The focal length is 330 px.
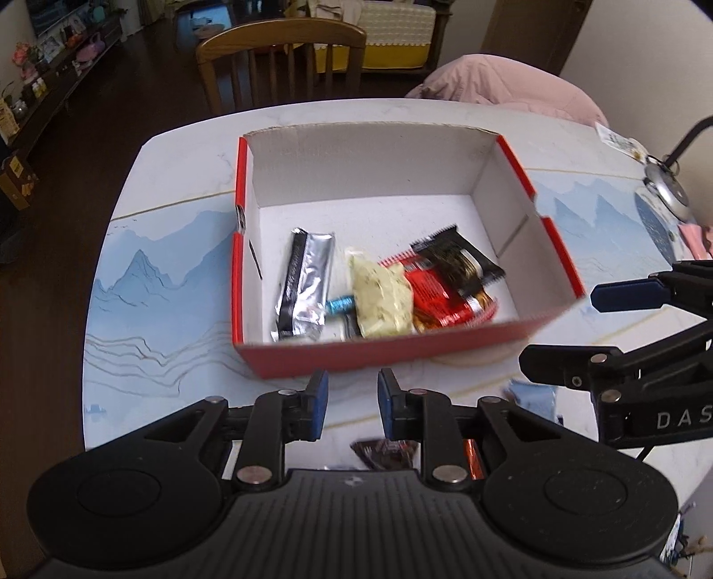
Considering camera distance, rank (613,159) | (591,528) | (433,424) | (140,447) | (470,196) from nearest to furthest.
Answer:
(591,528), (140,447), (433,424), (470,196), (613,159)

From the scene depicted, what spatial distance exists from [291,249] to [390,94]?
180.0 centimetres

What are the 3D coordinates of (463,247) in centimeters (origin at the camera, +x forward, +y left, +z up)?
(30.3, -10.5, 4.6)

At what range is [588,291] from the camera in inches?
14.68

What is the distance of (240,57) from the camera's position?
1958 mm

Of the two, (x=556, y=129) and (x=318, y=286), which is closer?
(x=318, y=286)

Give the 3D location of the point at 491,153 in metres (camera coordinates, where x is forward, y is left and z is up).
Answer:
(0.345, -0.165, 0.170)

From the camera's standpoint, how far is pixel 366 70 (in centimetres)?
168.4

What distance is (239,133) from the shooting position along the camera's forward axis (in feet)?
1.463

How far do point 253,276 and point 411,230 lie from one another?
0.636 feet

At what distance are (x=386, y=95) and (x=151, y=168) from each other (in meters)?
1.690

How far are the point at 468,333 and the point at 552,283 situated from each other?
0.405 ft

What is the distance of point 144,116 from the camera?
5.239 ft

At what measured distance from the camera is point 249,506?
0.163 feet

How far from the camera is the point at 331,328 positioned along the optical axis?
32.2 cm

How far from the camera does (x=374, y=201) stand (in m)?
0.397

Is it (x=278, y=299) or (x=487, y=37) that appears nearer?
(x=278, y=299)

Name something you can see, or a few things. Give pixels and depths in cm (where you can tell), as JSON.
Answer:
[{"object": "silver packet", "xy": [305, 285], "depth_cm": 31.7}, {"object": "pale yellow packet", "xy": [383, 295], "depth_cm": 28.0}, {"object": "red packet", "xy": [440, 293], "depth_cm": 31.6}, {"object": "table", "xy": [156, 276], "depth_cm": 33.2}, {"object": "red box", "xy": [379, 351]}]
